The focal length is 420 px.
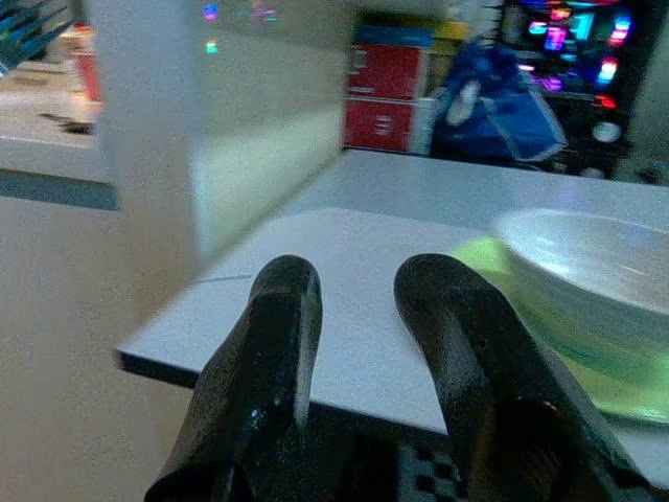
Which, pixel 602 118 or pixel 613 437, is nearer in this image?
pixel 613 437

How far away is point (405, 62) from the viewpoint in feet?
2.826

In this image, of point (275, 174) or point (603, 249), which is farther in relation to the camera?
point (275, 174)

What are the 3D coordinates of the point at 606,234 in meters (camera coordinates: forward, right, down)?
(0.335, 0.215, -0.010)

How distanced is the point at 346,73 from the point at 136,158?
1.933 ft

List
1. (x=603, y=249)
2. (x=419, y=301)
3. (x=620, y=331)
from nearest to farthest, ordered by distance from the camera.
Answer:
(x=419, y=301) < (x=620, y=331) < (x=603, y=249)

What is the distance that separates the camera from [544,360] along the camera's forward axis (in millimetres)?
64

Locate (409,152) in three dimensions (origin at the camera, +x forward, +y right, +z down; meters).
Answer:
(0.915, 0.161, -0.205)

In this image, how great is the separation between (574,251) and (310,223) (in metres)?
0.270

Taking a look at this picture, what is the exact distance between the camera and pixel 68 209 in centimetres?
47.4

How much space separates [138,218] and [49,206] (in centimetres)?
12.4

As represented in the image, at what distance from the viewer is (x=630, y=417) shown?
240 mm

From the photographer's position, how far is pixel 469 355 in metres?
0.067

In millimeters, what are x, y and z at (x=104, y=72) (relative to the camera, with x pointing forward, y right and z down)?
(385, -209, -159)

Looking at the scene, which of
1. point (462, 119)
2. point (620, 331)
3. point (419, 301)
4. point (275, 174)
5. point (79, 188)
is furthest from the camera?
point (462, 119)

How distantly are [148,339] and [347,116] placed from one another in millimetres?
730

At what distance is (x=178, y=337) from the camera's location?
0.294 m

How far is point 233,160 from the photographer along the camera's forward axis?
0.478m

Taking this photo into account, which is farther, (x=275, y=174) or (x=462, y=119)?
(x=462, y=119)

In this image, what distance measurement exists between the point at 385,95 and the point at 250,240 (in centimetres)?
57.7

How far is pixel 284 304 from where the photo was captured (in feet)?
0.254

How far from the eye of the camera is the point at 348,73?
88.8 cm
